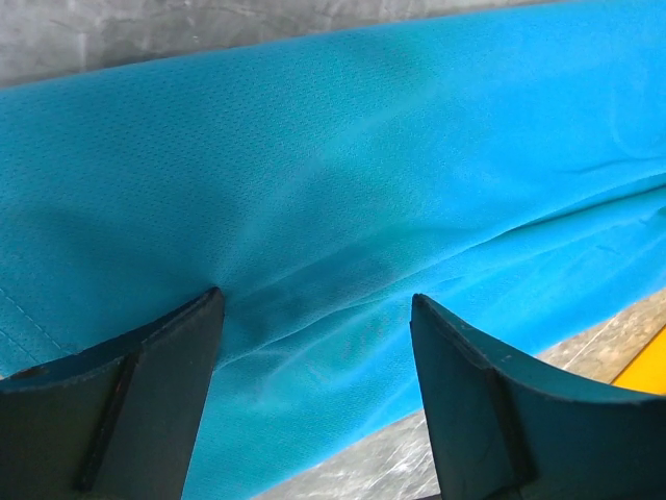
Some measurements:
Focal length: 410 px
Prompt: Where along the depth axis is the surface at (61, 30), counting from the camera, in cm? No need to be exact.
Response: 10 cm.

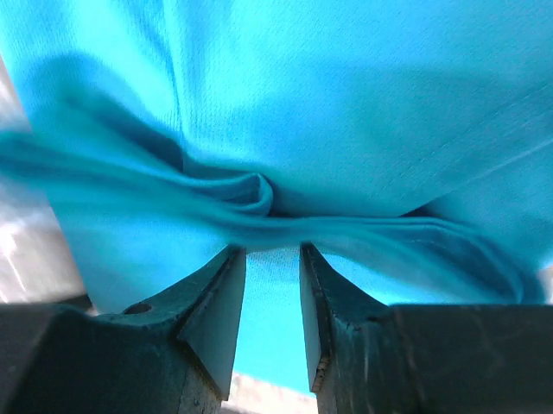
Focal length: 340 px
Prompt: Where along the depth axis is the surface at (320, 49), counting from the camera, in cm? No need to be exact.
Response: 10 cm.

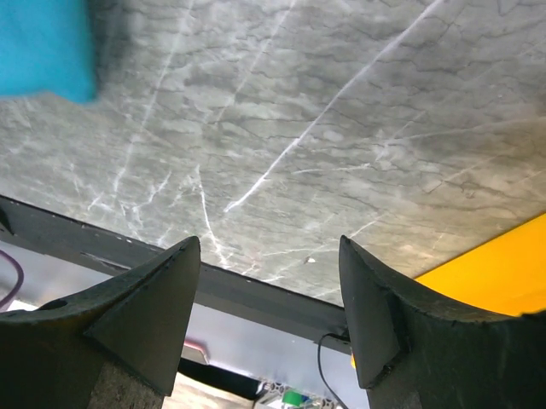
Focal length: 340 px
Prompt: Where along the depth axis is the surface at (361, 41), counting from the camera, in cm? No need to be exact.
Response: 13 cm.

